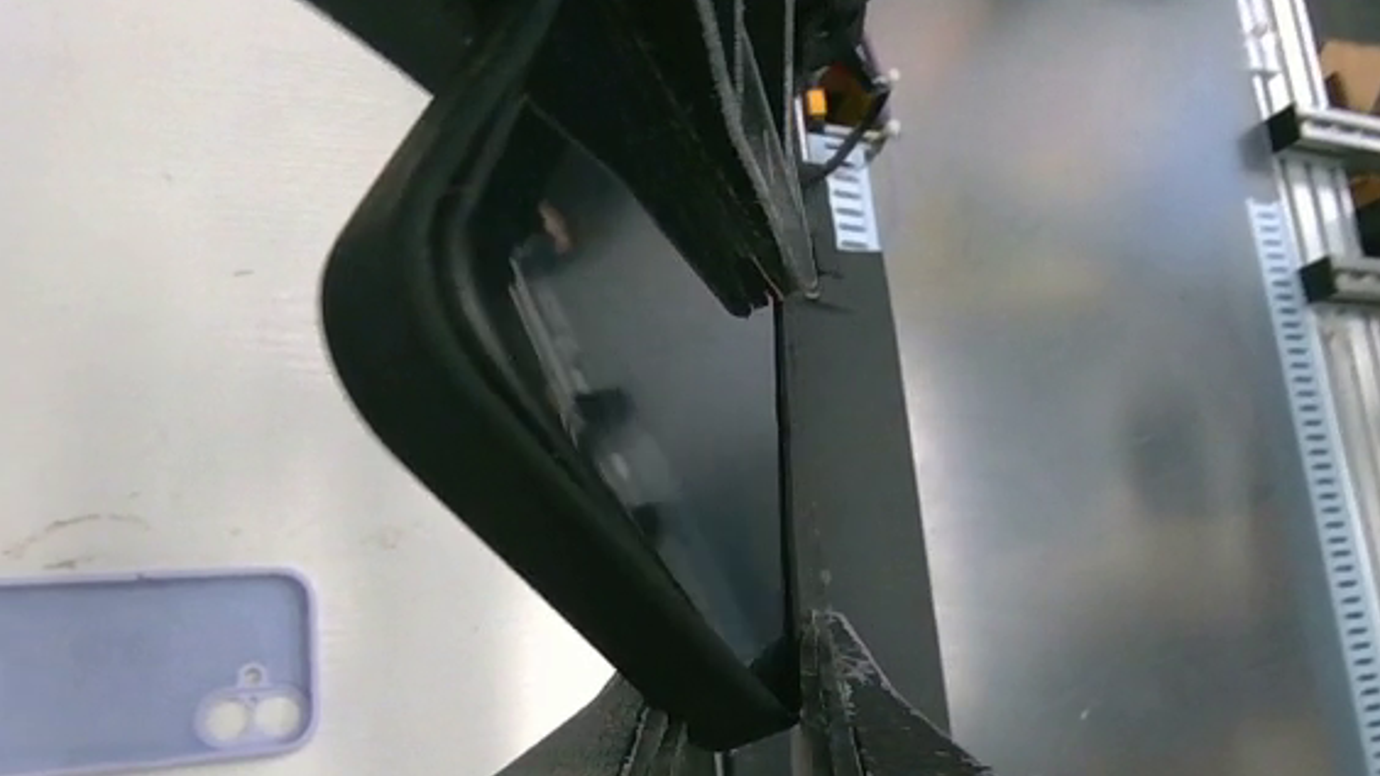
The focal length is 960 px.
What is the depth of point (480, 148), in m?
0.095
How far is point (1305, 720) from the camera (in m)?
0.619
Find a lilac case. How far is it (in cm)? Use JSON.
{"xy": [174, 669], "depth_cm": 37.3}
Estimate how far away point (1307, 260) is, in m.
0.704
